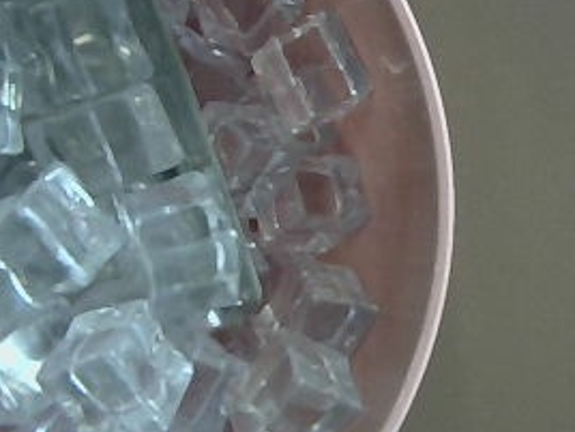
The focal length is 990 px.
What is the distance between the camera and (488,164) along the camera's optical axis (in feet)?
0.99

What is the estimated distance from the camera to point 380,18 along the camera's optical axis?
21.8 centimetres

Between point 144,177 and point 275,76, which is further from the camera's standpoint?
point 275,76

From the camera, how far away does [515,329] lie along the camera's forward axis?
1.013ft

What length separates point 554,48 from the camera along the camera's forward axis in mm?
298

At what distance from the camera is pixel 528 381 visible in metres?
0.31

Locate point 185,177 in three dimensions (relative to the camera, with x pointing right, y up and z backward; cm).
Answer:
(-2.2, 0.9, -22.4)

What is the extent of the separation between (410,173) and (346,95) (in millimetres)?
31

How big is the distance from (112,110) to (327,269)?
71mm

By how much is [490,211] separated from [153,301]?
124 mm

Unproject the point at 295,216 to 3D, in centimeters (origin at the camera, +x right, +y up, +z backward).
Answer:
(0.2, 0.0, -26.0)

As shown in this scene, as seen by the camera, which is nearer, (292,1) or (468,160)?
(292,1)

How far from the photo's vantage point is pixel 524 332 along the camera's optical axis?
30.9cm

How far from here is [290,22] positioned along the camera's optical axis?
25.4cm

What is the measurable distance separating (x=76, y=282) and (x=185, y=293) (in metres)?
0.02

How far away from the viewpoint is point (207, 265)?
0.22m

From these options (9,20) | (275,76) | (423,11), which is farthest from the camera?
(423,11)

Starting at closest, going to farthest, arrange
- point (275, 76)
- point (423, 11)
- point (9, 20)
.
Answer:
point (9, 20)
point (275, 76)
point (423, 11)

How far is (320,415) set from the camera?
237 mm

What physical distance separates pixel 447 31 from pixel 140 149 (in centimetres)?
11.9

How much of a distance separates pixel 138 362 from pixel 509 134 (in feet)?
0.46

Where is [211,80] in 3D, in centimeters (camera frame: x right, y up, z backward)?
(-1.9, 3.5, -25.9)

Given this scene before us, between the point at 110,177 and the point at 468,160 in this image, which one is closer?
the point at 110,177
